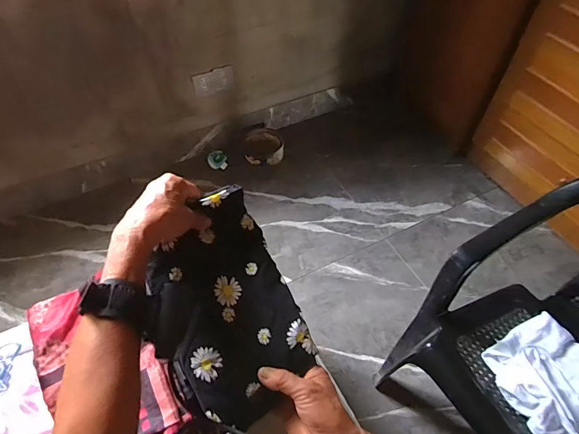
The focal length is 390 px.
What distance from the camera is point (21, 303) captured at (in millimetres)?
1362

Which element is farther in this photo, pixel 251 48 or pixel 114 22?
pixel 251 48

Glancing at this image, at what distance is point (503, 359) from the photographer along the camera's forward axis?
32.99 inches

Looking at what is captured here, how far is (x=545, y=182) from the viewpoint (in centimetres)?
193.4

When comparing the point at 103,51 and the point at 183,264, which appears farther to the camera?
the point at 103,51

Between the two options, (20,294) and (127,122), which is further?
(127,122)

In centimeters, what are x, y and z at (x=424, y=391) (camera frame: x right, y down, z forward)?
(42.0, 54.7, 117.8)

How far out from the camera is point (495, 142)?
2142 mm

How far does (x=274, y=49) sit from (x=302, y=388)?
178.6 centimetres

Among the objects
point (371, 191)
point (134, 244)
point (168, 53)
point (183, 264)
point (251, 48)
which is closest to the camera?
point (134, 244)

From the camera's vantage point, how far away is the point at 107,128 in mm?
1631

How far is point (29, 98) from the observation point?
4.597 ft

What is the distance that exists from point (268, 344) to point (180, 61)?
1.482 meters

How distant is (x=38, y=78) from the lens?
1.379m

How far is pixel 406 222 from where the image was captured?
1.789m

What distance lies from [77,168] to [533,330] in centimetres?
173.0

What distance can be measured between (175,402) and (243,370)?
0.153m

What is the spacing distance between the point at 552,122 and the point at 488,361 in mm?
1448

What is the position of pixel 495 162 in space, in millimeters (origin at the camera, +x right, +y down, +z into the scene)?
(1136, -296, 2188)

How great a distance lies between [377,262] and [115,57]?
4.179ft

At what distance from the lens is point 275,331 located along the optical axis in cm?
42.8

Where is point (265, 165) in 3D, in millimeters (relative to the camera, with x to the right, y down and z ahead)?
(-122, -251, 1970)

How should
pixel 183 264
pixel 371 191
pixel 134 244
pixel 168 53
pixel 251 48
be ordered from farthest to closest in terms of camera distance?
pixel 371 191, pixel 251 48, pixel 168 53, pixel 183 264, pixel 134 244
